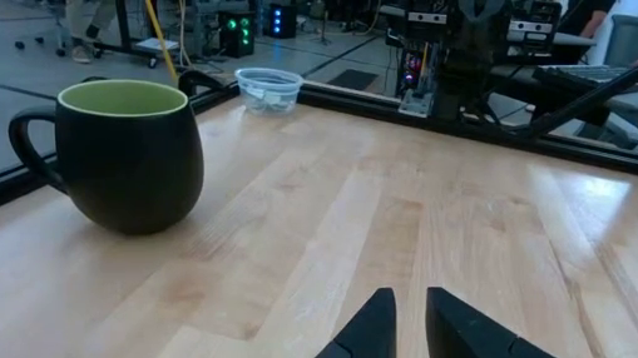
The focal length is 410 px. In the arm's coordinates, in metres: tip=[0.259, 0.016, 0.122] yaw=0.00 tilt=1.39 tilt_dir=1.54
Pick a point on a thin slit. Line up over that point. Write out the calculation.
Thin slit: pixel (409, 313)
Where the gripper would land: below the image
Offset right in the image ~ 0.043 m
Offset up in the image ~ 0.148 m
Image right, in the arm's axes = (cos(yaw), sin(yaw)) = (cos(0.00), sin(0.00)) = (1.000, 0.000)
Image up, in the arm's axes = (-sin(yaw), cos(yaw)) = (0.000, 1.000)
Move = offset right * image right + offset up * image up = 0.043 * (1.000, 0.000) + 0.148 * (0.000, 1.000) = (0.043, 0.148) m
Target = tip + move = (0.259, 0.016) + (0.043, 0.148) = (0.302, 0.164) m
Distance to move = sqrt(0.043**2 + 0.148**2) = 0.154 m
Lined up already (within 0.02 m)? 0.154 >= 0.02, so no
